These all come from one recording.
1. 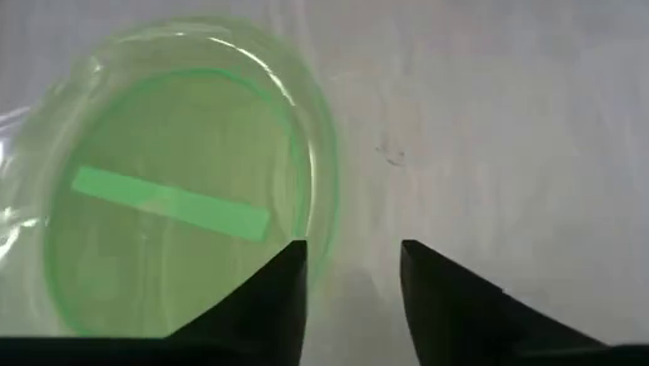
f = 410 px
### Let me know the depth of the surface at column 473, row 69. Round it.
about 14 centimetres

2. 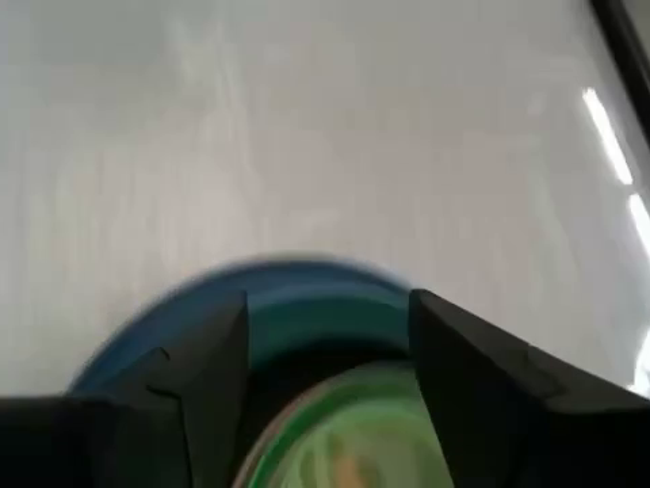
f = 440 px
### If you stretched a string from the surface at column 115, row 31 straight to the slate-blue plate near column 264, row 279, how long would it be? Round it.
about 19 centimetres

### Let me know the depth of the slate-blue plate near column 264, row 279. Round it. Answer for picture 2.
about 24 centimetres

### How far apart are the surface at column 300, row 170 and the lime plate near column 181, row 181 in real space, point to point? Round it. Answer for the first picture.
about 5 centimetres

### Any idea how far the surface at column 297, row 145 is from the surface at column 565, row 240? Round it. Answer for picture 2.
about 22 centimetres

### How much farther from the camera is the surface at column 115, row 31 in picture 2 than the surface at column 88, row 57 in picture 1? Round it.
7 centimetres

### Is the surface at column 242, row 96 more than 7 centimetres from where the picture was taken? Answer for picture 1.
yes

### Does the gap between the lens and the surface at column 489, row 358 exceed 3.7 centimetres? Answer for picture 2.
yes

